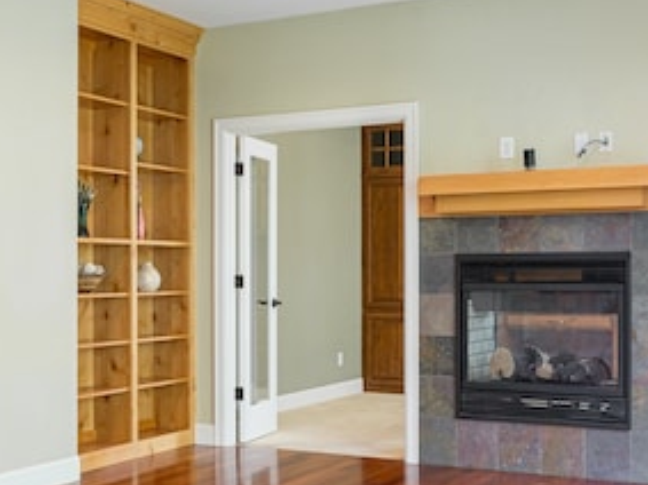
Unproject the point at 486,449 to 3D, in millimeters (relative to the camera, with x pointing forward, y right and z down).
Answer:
(6299, 945, 1215)

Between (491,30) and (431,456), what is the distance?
255 cm

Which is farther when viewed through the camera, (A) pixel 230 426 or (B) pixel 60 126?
(A) pixel 230 426

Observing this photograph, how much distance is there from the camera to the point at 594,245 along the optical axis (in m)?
6.07

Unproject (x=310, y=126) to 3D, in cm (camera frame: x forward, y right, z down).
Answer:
(700, -10, -75)

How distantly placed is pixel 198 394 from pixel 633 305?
2.91m

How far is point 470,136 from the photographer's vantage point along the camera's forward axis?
6.44 meters

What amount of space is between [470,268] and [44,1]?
2.87 m

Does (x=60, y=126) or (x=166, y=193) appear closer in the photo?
(x=60, y=126)

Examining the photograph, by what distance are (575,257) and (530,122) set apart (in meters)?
0.83

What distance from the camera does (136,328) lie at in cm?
667

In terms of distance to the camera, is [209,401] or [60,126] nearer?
[60,126]

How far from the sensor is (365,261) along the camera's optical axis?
10187 mm

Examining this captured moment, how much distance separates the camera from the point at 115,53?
6678 mm

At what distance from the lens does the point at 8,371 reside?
17.7 ft

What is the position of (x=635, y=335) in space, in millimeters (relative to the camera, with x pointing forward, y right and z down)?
(5951, 1685, 509)

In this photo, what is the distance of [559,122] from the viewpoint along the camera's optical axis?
6.22 m

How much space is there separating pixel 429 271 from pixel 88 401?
2.29m

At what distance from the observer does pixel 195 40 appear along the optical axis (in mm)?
7198

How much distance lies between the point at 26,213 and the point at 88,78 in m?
1.42

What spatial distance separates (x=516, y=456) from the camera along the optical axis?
6218mm
